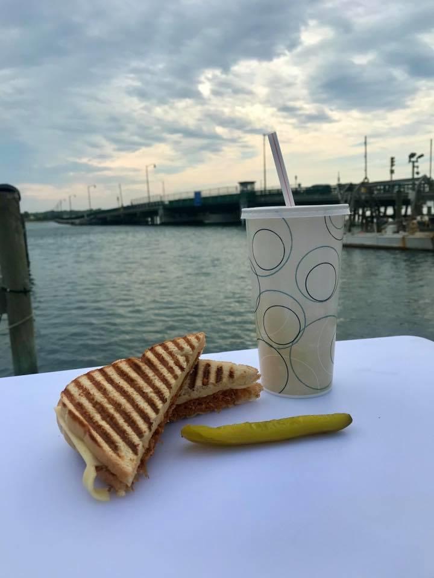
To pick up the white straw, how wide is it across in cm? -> ~0.7 cm
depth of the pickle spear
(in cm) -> ~51.9 cm
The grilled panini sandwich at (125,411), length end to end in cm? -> ~13.8 cm
